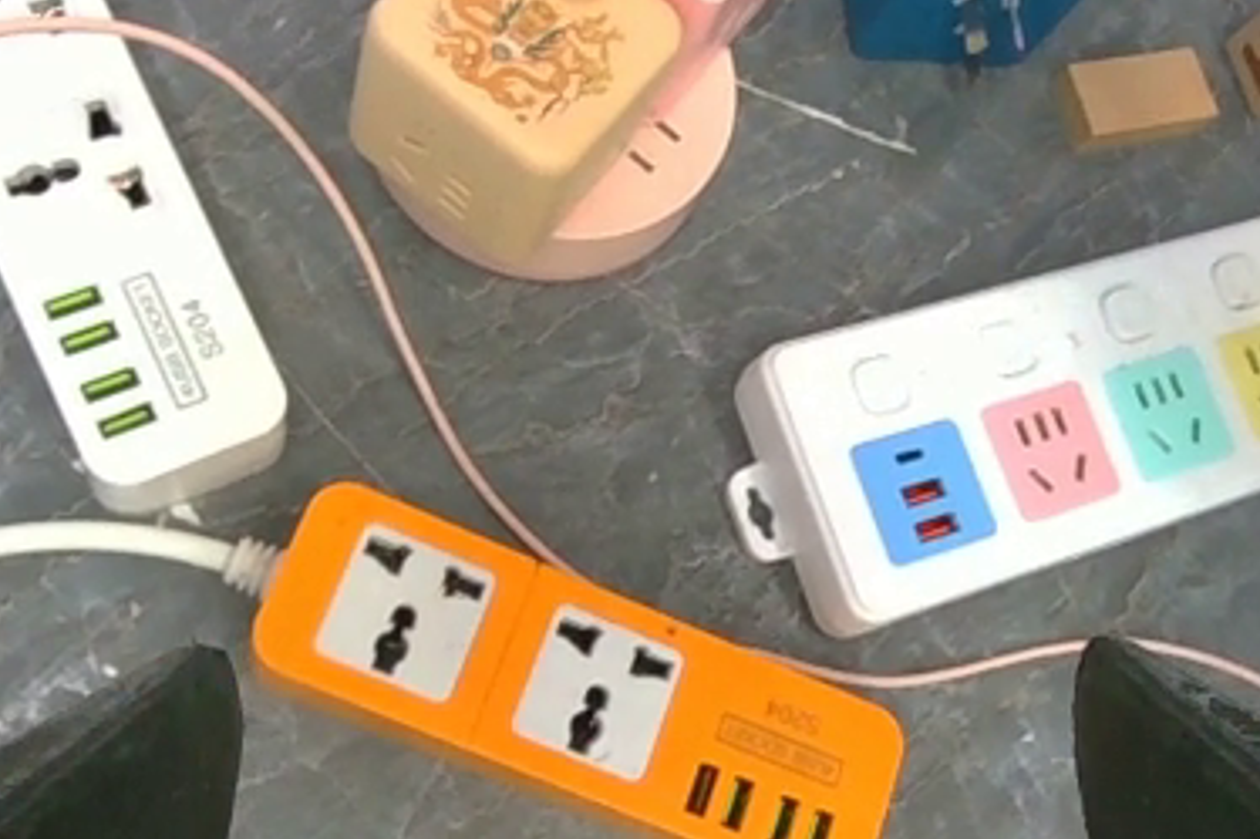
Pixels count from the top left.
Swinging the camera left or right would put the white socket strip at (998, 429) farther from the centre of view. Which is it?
left
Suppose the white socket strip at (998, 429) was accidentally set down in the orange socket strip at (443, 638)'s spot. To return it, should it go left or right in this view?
right
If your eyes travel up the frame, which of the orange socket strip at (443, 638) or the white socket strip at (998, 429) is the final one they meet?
the white socket strip
